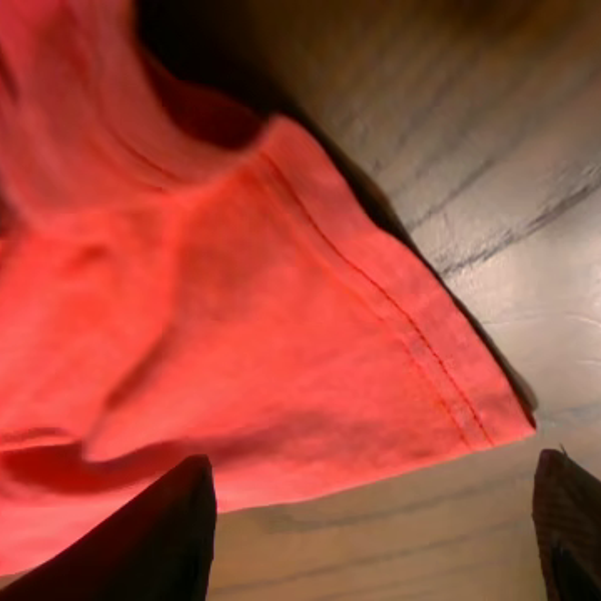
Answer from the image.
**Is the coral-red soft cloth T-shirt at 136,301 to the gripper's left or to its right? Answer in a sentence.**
To bring the tool in line with the coral-red soft cloth T-shirt at 136,301, nudge it left.

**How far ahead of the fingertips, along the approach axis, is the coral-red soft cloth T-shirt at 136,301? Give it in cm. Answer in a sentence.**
The approach-axis offset between the TCP and the coral-red soft cloth T-shirt at 136,301 is 6.9 cm.

